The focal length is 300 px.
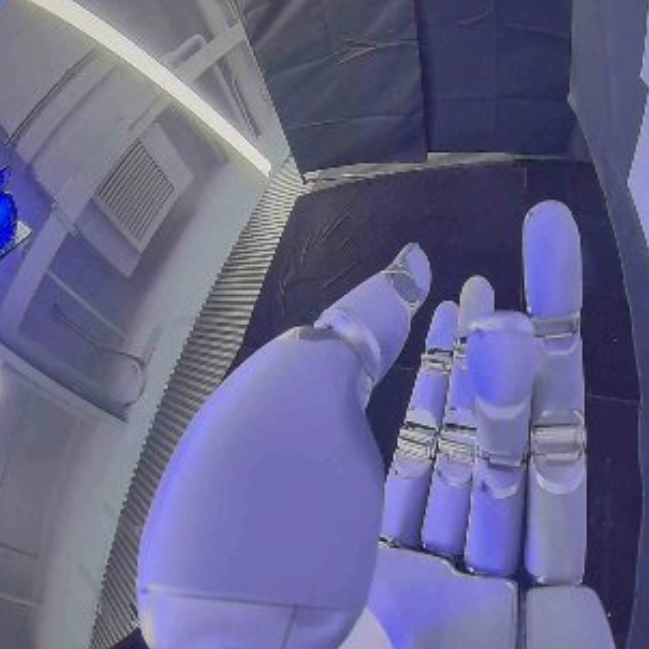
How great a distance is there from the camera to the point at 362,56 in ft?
3.083

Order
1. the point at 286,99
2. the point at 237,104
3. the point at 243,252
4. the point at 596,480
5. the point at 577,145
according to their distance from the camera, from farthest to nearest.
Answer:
the point at 237,104, the point at 243,252, the point at 286,99, the point at 577,145, the point at 596,480

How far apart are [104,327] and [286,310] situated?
1.124 meters

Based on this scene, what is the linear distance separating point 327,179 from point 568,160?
113.1 cm

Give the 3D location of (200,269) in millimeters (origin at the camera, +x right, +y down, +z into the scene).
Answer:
(-714, -265, 1638)

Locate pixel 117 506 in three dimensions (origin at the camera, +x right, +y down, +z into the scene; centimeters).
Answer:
(-105.5, 66.4, 114.6)

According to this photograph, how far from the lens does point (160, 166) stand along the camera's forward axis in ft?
5.436

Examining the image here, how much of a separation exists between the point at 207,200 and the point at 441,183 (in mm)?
1460

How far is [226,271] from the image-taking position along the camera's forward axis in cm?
153.1

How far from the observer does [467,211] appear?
982 millimetres

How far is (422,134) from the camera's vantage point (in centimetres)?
108.1

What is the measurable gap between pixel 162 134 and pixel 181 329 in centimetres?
106.5

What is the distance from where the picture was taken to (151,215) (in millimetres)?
1618

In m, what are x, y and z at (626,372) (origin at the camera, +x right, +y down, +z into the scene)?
(0.805, 0.072, 0.515)

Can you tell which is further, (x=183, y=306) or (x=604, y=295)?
(x=183, y=306)

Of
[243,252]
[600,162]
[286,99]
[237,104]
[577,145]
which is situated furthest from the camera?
[237,104]

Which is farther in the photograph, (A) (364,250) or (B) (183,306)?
(B) (183,306)

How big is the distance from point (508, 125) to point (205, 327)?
4.933 ft

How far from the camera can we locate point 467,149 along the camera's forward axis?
106.2cm

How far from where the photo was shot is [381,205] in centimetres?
119.9

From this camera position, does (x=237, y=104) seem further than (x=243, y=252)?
Yes

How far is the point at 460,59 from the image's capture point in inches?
32.67

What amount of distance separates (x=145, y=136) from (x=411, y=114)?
1559mm
